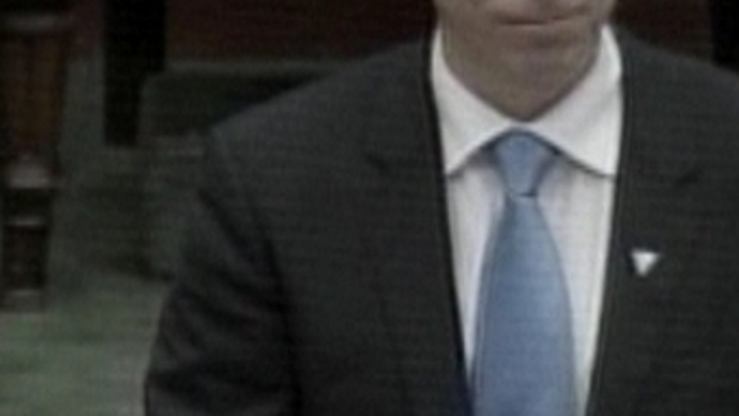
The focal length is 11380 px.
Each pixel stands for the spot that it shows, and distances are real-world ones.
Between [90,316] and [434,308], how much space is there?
19.2 ft

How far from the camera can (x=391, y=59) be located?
853 centimetres

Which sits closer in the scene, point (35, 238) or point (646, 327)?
point (646, 327)

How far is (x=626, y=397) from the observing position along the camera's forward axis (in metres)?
8.32

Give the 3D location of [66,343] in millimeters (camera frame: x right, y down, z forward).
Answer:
(-372, 166, 13994)

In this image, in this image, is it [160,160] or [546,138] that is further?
[160,160]

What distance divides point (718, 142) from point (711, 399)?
0.21 metres

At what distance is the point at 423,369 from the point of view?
8.35m

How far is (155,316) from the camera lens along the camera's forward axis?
1411cm

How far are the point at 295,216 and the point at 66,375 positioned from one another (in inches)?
209

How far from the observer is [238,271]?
8386 millimetres

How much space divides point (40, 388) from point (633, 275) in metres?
5.28

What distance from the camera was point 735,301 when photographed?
8349mm

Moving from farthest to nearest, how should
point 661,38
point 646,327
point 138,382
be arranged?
point 661,38, point 138,382, point 646,327

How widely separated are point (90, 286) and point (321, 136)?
600cm

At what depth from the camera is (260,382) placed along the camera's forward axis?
838 centimetres

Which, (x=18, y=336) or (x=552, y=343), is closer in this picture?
(x=552, y=343)

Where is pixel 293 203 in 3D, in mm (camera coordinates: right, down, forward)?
(-56, -3, 8408)

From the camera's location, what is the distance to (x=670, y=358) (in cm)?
833

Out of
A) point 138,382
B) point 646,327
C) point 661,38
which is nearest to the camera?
point 646,327

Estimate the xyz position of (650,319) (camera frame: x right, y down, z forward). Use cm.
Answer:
(21, 8, 833)

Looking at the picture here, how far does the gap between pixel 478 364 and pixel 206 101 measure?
698 centimetres

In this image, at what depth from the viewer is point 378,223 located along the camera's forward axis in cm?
838
